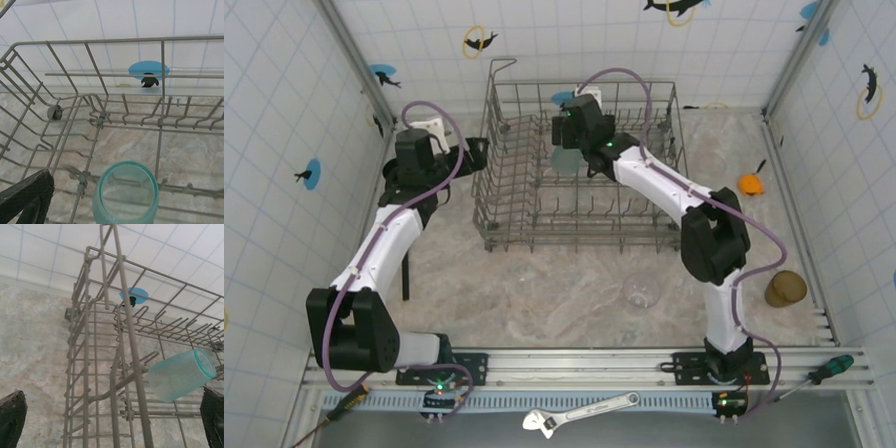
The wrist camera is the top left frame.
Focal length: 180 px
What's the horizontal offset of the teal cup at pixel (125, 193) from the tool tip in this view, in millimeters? 21 millimeters to the left
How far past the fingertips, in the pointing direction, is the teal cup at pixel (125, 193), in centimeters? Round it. 13 centimeters
